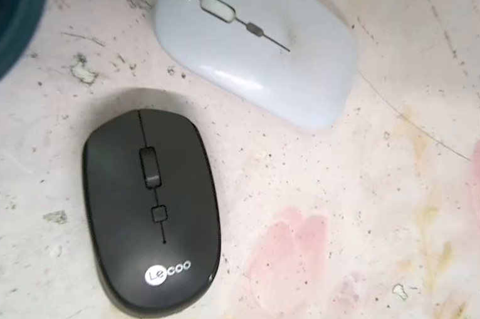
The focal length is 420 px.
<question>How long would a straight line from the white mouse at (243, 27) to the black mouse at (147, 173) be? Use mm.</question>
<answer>75 mm</answer>
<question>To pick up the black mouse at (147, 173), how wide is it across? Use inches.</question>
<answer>2.2 in</answer>
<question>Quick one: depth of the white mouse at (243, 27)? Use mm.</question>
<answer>190 mm</answer>
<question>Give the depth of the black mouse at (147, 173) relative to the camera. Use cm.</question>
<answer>18.7 cm</answer>
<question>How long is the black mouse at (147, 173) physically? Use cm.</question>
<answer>9.1 cm</answer>
